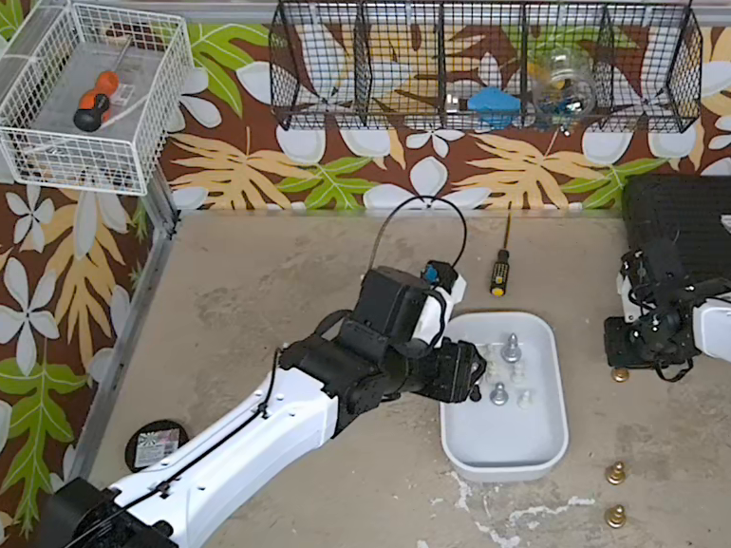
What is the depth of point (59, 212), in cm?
95.2
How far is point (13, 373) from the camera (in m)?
0.852
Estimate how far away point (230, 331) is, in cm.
108.2
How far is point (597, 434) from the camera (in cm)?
97.4
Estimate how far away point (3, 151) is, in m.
0.775
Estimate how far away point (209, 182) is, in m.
1.228
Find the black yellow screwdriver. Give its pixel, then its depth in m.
(499, 286), 1.112 m
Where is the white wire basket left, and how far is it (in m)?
(84, 98), 0.817 m
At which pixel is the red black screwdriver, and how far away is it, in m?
(93, 104), 0.807 m
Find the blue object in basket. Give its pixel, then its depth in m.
(495, 106), 0.975 m
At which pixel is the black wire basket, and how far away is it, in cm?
(404, 53), 99.5 cm
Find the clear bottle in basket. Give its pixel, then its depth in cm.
(564, 72), 93.2 cm
